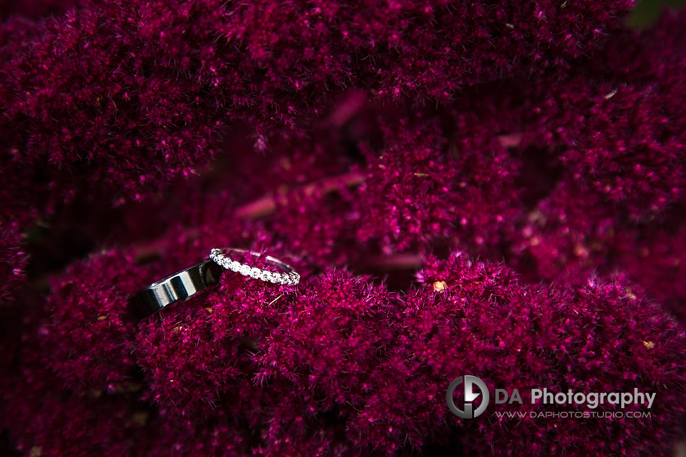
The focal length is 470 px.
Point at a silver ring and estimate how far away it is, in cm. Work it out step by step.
Location: (175, 288)
Opposite edges: (129, 310), (220, 267)
Span in the image = sqrt((220 - 129)^2 + (310 - 267)^2) = 101 px
Real span ≈ 2.1 cm
Depth = focal length * real span / span in the image = 470 * 2.1 / 101 = 9.8 cm
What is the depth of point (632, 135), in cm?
10.8
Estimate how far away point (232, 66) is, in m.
0.099
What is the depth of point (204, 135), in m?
0.105
